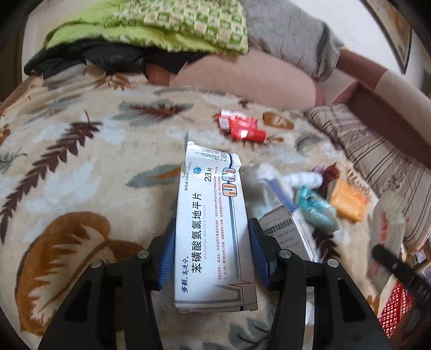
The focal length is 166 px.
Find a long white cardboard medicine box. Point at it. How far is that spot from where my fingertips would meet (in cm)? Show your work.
Where the fingertips would meet: at (214, 222), depth ≈ 13.1 cm
Long white cardboard medicine box: at (212, 229), depth ≈ 10.7 cm
Ahead = object depth - fingertip depth = 10.7 - 13.1 = -2.4 cm
Right of the fingertips ≈ -0.1 cm
Down from the fingertips ≈ -0.1 cm
Straight-line distance = sqrt(ahead^2 + right^2 + down^2) = sqrt((-2.4)^2 + (-0.1)^2 + (-0.1)^2) = 2.4 cm
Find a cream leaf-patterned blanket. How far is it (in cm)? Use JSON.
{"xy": [81, 167], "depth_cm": 14.8}
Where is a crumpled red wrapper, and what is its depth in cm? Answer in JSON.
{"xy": [243, 127], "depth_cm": 28.3}
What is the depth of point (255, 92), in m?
0.523
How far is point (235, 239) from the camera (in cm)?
10.6
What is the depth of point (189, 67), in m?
0.433
